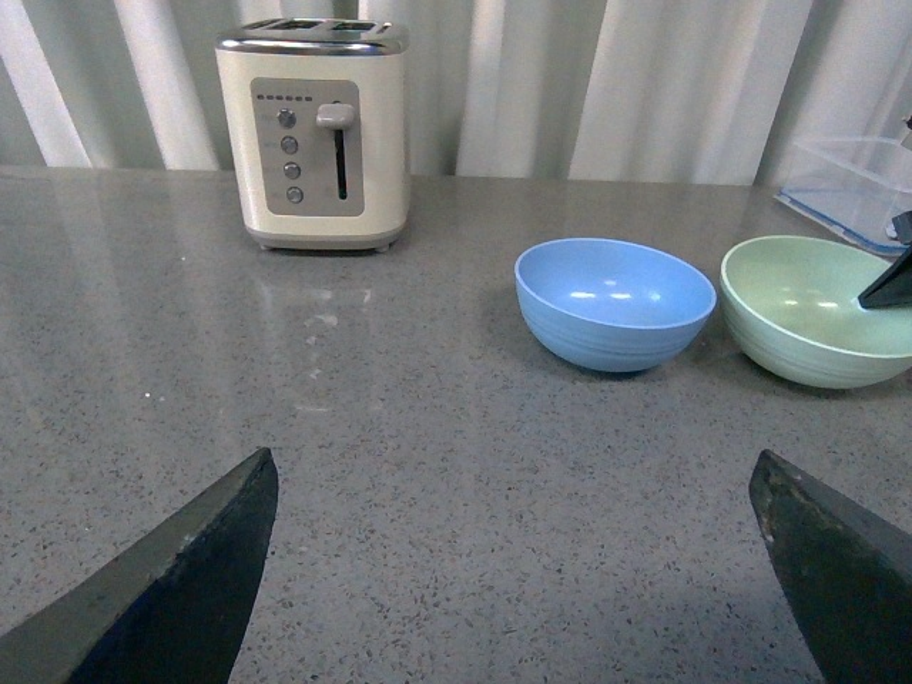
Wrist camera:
For the fingers to line up with the green bowl at (x=812, y=314), the hand should shift 27 cm right.
To bring the tool in line with the blue bowl at (x=613, y=305), nudge it right.
Projected onto the approach axis, the distance from the fingertips to the green bowl at (x=812, y=314) comes to 32 cm.
